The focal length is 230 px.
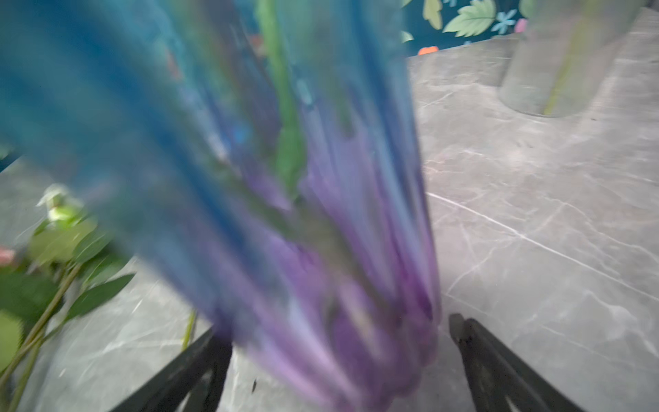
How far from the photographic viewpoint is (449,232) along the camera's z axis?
193 mm

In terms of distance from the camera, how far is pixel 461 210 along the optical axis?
0.204 meters

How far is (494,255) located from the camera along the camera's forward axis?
0.576 ft

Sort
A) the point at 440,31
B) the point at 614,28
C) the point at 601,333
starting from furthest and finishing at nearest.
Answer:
the point at 440,31
the point at 614,28
the point at 601,333

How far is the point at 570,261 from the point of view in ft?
0.536

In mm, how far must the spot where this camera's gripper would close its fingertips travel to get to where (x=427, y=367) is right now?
85

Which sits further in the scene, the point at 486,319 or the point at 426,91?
the point at 426,91

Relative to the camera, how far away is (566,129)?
9.34 inches

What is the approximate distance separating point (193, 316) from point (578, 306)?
27.8 centimetres

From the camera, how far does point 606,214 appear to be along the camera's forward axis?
0.179 metres

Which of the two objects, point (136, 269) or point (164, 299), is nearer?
point (164, 299)

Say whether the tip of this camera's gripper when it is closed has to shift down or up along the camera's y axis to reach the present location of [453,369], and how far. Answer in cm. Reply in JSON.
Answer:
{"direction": "down", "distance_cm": 4.7}

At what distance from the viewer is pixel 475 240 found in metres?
0.186

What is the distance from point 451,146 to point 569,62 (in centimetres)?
12.7

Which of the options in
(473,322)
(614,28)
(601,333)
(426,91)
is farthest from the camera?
(426,91)

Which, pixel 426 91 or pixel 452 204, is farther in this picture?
pixel 426 91

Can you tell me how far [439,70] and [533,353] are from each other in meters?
0.347

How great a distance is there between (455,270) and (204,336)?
0.533ft

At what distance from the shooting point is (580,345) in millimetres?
136

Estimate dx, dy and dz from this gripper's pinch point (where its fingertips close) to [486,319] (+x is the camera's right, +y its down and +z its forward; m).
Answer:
(0.094, 0.024, 0.058)

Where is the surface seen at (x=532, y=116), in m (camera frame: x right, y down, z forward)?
(0.208, -0.085, 0.257)

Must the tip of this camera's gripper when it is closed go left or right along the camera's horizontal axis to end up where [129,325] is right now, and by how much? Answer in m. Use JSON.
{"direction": "left", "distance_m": 0.181}

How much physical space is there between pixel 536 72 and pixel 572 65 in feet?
0.093

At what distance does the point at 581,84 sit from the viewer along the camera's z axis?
233mm

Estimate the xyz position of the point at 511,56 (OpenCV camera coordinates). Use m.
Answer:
(0.244, -0.195, 0.340)

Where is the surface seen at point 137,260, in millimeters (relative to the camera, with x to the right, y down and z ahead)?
(-199, 56, 222)

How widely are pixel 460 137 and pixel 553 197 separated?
0.331 feet
